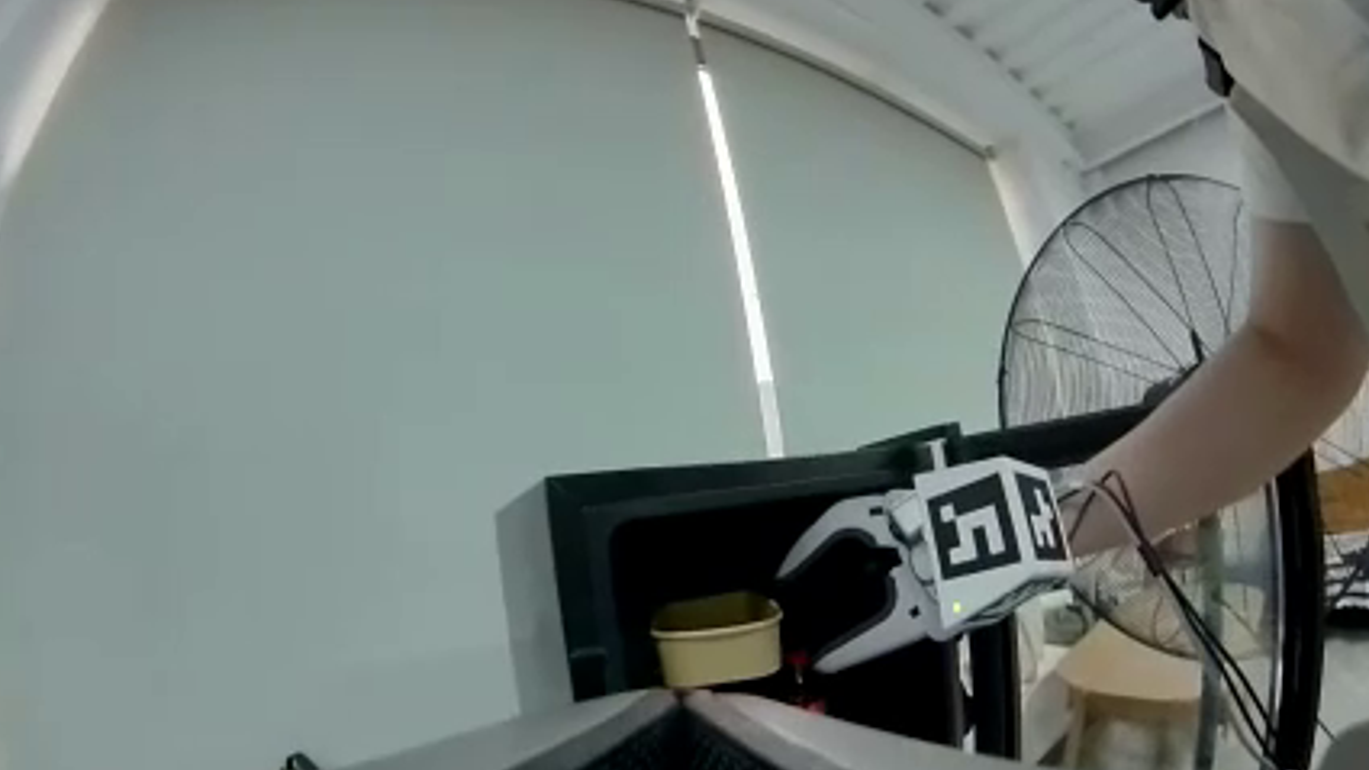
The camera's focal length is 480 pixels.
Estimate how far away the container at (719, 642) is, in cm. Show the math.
Real size ≈ 9.9 cm
Edge pixels: (657, 651), (778, 631)
Size in the image = √((778 − 657)² + (651 − 631)²) = 123 px
Depth = focal length × real size ÷ size in the image = 480 × 9.9 ÷ 123 = 38.6 cm
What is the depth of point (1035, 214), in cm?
177.9
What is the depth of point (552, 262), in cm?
94.9
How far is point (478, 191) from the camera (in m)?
0.900
